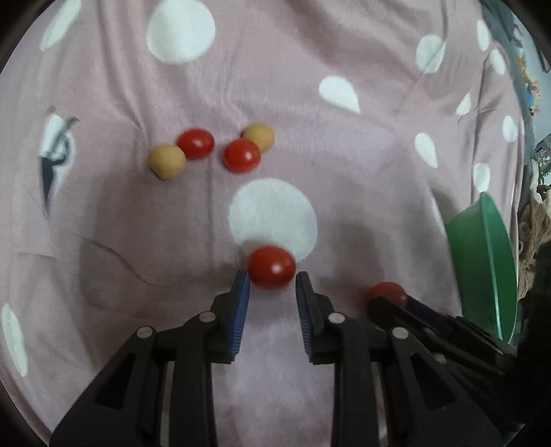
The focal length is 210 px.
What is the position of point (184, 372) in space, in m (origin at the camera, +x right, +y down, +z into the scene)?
(-0.028, 0.045, 0.049)

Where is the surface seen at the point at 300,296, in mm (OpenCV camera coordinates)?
(12, 36, 103)

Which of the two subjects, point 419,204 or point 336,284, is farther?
point 419,204

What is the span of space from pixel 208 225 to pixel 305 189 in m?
0.084

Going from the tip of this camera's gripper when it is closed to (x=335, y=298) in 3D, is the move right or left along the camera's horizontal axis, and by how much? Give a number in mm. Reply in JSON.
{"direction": "right", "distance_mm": 44}

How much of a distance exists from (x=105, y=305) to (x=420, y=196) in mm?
267

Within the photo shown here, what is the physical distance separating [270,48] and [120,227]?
20.4 cm

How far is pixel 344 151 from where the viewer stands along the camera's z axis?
193mm

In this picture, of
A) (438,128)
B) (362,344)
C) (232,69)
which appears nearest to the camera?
(362,344)

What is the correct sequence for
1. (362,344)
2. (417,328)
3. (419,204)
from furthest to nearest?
(419,204), (417,328), (362,344)

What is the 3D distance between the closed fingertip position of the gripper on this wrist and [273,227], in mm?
40

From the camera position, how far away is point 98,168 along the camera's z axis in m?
0.091

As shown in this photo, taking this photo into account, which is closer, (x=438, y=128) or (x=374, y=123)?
(x=374, y=123)

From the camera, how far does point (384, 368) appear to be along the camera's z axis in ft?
0.197

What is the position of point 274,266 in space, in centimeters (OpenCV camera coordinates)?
(-0.1, 2.3, 11.8)

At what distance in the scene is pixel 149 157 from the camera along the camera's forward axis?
0.410ft

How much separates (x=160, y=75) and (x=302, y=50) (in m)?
0.151

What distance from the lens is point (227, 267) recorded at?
0.435ft

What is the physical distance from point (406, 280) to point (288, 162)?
0.510 ft

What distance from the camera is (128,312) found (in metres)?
0.088

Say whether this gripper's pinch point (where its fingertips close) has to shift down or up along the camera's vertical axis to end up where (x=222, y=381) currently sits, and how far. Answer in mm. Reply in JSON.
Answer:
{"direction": "down", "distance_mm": 61}

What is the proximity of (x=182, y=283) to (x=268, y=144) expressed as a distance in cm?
12.3

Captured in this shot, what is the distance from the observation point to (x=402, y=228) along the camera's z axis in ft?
0.603

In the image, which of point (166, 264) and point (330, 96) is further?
point (330, 96)

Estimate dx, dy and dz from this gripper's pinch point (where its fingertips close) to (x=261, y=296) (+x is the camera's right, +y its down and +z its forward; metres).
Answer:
(-0.009, 0.012, 0.001)

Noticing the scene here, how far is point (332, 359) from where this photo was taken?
67 mm

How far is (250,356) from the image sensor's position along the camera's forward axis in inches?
4.44
